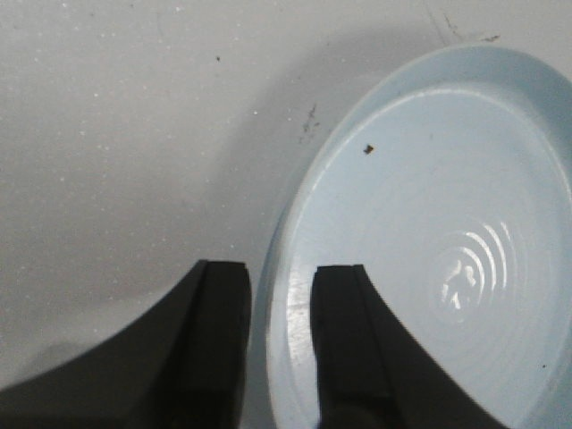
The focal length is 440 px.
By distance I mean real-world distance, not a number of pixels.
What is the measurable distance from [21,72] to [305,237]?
0.311 ft

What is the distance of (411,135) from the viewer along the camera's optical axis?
16.4 cm

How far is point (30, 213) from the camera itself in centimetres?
11.5

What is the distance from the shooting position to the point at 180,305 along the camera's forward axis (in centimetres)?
9.0

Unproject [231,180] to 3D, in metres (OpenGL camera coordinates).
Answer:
(-0.018, 0.005, -0.138)

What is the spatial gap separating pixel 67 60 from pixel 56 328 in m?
0.072

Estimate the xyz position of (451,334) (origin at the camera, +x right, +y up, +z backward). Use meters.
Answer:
(0.068, -0.058, -0.181)

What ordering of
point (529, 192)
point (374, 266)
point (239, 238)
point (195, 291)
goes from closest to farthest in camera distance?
point (195, 291) → point (239, 238) → point (374, 266) → point (529, 192)

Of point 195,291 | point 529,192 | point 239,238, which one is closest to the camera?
point 195,291

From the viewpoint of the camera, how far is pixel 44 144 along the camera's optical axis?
116 millimetres

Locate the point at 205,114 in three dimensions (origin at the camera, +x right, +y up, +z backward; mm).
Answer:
(-25, 24, -134)

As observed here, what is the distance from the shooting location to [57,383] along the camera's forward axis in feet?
0.212

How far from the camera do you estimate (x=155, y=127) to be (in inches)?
5.03

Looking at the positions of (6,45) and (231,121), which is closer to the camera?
(6,45)

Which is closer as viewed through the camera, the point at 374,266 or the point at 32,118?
the point at 32,118

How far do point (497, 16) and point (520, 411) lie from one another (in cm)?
17.7

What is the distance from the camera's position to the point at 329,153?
0.494 ft

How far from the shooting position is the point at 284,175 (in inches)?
5.75

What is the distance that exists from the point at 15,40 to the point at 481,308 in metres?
0.191

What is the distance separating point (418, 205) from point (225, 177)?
0.257 ft

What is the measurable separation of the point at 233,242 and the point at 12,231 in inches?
2.36

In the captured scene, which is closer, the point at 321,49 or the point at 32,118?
the point at 32,118

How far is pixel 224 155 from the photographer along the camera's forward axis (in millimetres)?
137
